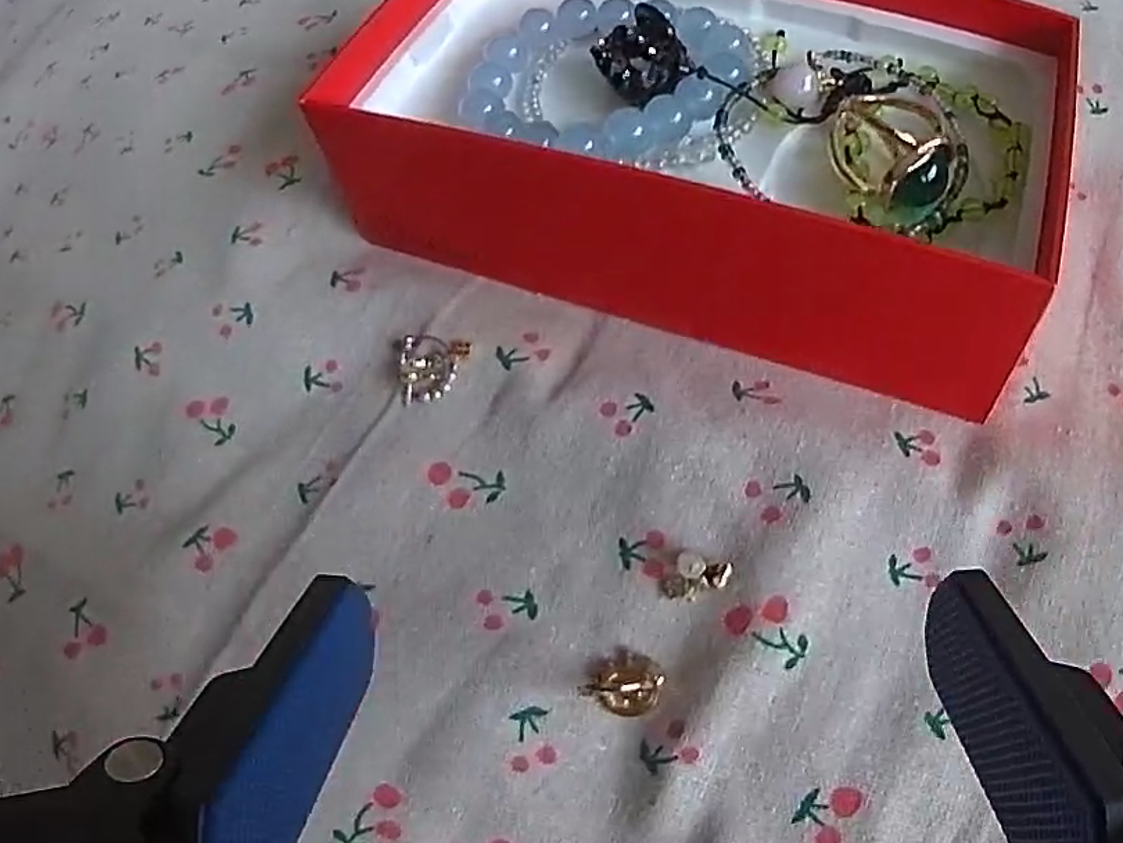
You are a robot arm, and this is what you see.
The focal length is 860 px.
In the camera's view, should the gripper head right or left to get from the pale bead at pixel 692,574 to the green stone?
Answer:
Right.
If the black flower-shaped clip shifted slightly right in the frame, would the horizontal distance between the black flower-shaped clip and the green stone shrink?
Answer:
Yes.
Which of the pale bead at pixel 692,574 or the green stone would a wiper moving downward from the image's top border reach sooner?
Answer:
The green stone.
